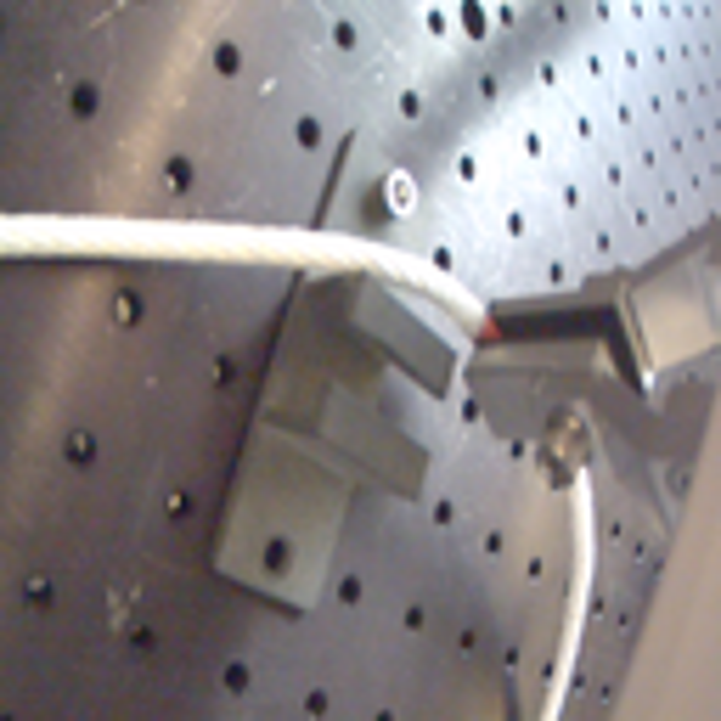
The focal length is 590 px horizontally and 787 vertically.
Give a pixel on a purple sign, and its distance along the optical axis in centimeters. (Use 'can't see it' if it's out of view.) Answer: can't see it
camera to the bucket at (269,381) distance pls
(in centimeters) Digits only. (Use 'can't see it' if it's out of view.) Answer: can't see it
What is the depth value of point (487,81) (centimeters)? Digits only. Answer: 18.2
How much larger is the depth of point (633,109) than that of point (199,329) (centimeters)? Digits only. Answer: 11.0
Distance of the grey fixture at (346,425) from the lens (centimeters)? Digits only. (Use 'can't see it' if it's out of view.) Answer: 11.6
